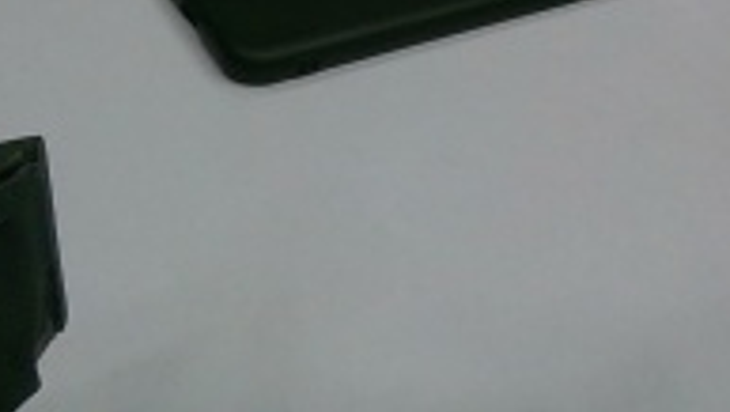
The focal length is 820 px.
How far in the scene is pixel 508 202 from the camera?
21.4 centimetres

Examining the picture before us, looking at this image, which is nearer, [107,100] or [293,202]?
[293,202]

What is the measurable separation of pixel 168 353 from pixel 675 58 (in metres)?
0.19

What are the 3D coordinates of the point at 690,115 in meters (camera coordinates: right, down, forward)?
(0.099, -0.028, 0.247)

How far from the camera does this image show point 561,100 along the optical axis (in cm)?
24.7

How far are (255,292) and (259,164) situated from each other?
0.04 meters

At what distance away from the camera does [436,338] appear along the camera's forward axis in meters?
0.18

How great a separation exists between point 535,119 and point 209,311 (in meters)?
0.11

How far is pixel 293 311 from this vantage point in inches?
7.28

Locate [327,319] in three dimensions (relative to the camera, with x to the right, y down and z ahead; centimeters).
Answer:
(-0.8, 2.5, 18.4)

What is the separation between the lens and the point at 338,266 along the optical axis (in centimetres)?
19.5

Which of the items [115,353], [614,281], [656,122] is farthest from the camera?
[656,122]

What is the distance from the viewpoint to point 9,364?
80mm

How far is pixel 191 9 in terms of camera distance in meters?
0.26

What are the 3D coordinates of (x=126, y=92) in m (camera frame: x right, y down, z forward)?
(-0.068, -0.033, 0.234)

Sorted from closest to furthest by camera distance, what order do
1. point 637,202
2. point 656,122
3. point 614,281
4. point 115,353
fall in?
point 115,353 → point 614,281 → point 637,202 → point 656,122

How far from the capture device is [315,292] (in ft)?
0.62

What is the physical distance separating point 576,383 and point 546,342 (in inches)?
0.45

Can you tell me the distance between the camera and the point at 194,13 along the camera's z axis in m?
0.25

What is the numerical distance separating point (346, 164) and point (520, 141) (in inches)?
2.01

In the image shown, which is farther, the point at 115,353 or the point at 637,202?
the point at 637,202

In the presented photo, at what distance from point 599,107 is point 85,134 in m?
0.15

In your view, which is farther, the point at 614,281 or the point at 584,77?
the point at 584,77
